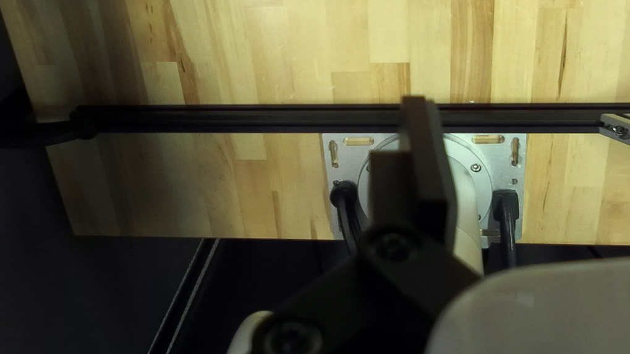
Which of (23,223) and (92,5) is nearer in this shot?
(92,5)

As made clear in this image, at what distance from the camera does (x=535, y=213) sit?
0.628m

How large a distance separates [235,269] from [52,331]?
0.383 meters

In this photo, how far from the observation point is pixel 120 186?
27.18 inches

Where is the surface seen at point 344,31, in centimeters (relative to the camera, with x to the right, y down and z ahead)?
(2.5, -12.6, 55.9)

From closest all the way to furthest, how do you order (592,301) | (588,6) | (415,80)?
(592,301) → (588,6) → (415,80)

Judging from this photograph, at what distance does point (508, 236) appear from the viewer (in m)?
0.624

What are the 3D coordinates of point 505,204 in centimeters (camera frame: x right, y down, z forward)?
(18.0, 2.5, 61.5)

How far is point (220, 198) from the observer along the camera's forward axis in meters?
0.679

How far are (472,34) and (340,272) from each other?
47.3 centimetres

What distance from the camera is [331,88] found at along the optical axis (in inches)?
23.27

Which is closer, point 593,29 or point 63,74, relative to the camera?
point 593,29

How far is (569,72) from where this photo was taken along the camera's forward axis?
54.5 cm

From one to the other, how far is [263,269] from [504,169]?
1.884 feet

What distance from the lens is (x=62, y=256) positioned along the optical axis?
2.483 ft

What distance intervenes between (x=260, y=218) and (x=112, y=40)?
227 millimetres

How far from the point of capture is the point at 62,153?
68.0 cm

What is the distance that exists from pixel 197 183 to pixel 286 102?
0.137m

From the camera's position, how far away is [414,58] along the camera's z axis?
0.562 meters

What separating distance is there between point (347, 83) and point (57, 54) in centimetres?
27.1

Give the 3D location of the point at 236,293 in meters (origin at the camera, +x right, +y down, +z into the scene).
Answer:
(-0.125, 0.187, 1.090)

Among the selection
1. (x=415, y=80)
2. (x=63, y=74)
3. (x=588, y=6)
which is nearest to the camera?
(x=588, y=6)

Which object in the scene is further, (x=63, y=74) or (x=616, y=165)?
(x=63, y=74)
